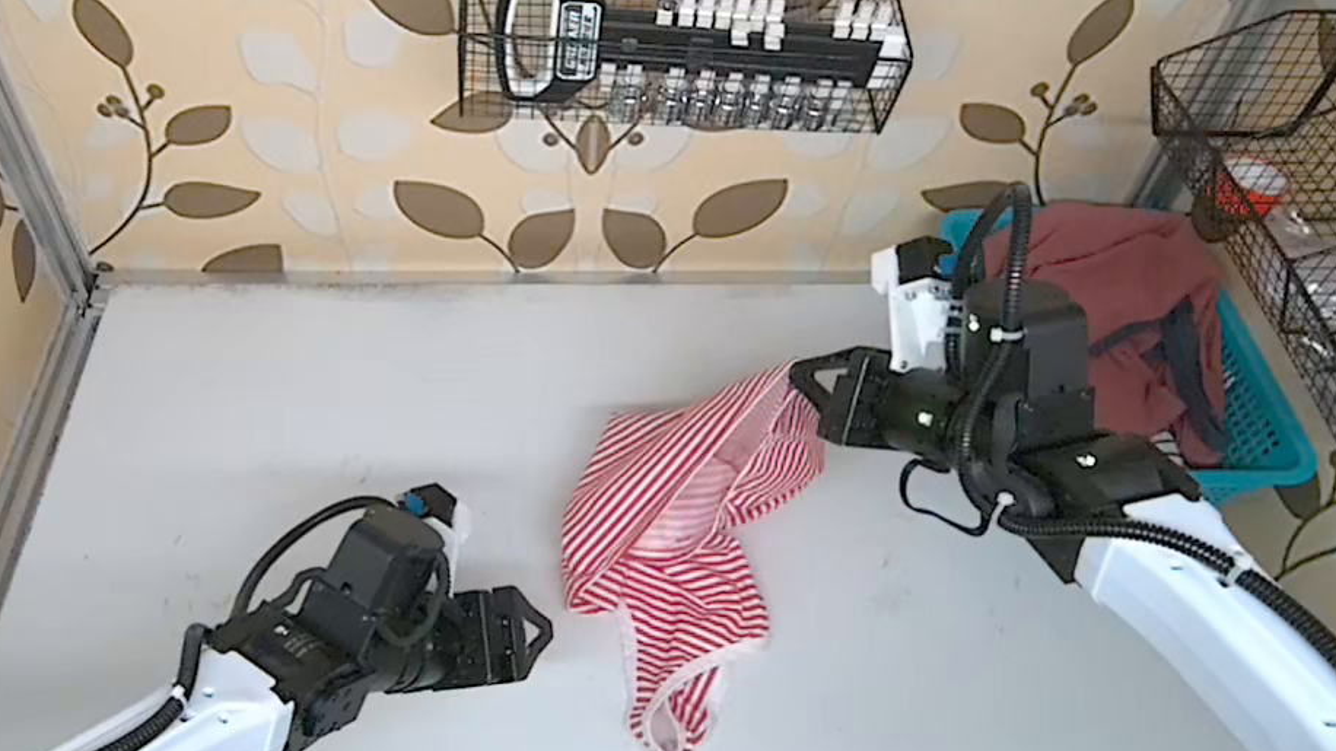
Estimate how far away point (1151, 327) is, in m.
1.077
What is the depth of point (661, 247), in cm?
124.3
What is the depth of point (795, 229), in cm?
121.7
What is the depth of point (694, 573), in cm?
94.6
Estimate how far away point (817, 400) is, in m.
0.781
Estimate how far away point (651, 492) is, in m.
0.905
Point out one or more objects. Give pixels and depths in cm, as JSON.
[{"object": "black tool with vials", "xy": [687, 48], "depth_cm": 85.1}]
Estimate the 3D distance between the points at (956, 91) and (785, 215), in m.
0.212
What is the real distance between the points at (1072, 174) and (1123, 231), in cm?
9.1
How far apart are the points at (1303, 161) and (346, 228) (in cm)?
90.9
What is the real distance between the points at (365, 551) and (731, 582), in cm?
41.5
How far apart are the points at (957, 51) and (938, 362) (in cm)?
46.2
